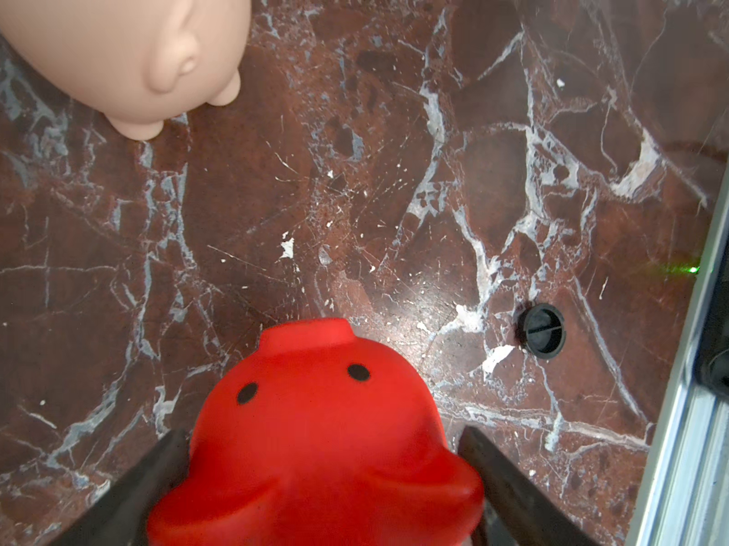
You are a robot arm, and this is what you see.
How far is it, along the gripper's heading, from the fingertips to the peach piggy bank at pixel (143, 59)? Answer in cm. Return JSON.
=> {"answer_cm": 6.6}
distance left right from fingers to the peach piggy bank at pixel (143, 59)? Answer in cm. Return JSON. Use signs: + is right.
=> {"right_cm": -6.3}
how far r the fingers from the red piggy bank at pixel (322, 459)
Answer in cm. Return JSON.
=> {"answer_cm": 1.7}
